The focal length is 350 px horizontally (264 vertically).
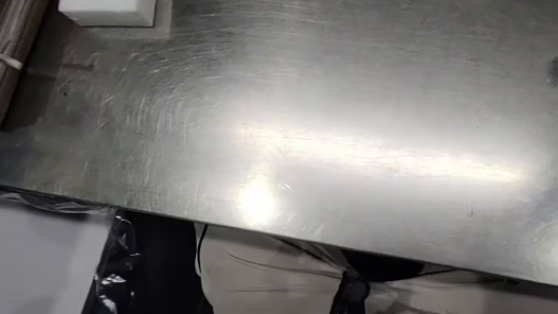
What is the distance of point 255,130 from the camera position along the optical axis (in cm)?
28.5

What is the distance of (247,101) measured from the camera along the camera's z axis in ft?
0.96

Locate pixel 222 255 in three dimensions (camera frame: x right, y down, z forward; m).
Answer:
(-0.064, 0.149, 0.411)

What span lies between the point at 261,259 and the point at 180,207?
160 mm

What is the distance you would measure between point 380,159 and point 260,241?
0.734 ft

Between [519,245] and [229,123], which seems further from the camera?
[229,123]

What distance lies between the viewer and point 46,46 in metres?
0.35

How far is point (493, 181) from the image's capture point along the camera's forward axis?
0.23m

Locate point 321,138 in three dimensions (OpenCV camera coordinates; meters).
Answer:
(0.033, -0.019, 0.269)

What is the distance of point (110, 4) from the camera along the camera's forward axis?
0.32 metres

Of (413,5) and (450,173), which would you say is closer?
(450,173)

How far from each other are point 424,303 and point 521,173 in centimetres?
23.1

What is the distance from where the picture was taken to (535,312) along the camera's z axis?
0.959ft

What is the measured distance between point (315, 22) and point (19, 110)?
254mm

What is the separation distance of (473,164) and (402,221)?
0.08 metres

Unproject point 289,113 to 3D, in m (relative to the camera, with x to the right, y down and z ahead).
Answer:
(0.010, -0.045, 0.282)

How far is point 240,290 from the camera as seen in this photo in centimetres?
39.2

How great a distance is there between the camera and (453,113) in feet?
0.81

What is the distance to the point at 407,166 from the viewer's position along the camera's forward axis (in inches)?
9.69

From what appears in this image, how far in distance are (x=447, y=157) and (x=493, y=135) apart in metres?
0.04
